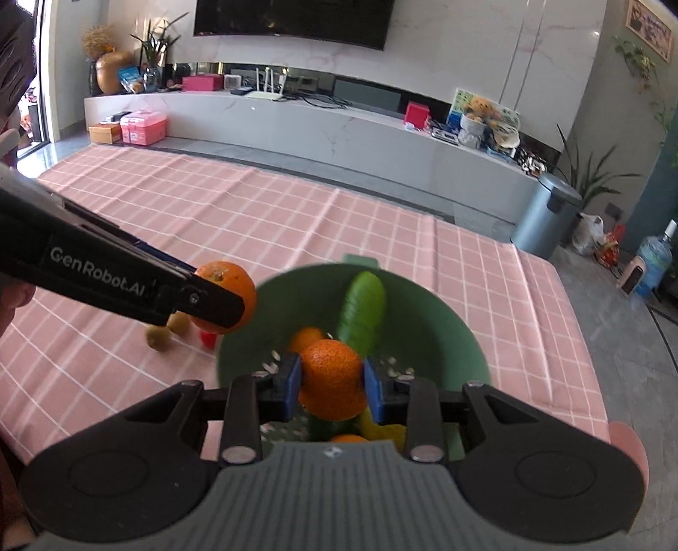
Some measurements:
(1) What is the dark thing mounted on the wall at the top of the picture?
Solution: It looks like a flat-screen television.
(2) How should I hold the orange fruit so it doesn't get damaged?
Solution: Grip it gently around its middle with just enough pressure to keep it from slipping, since squeezing hard could bruise it.
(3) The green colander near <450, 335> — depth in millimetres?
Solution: About 254 mm
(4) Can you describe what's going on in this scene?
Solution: Two grippers are working over a table covered with a pink checked cloth, each with a round orange fruit at its jaws. A green basket holding more produce sits in the middle of the table. Behind it is a living area with a long pale ledge, a wall-mounted screen and some potted plants.
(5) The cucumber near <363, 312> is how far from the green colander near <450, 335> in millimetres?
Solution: About 77 mm
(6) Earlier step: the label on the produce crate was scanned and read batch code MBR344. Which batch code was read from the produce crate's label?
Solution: MBR344
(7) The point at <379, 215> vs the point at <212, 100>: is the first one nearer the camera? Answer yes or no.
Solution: Yes
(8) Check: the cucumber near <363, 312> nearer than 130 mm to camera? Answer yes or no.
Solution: No
